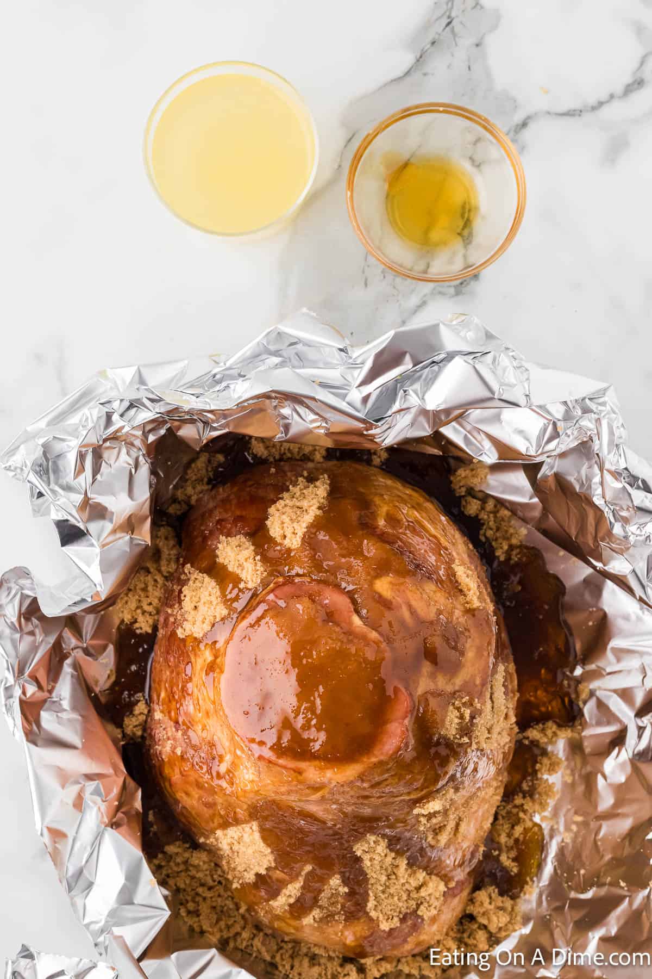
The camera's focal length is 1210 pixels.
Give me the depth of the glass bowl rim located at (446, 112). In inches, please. 24.5 inches
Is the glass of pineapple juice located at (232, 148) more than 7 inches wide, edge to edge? no
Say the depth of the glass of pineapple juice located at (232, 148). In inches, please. 24.5 inches
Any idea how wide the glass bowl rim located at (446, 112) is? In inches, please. 3.6 inches
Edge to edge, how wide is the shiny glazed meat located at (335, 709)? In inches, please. 6.5 inches
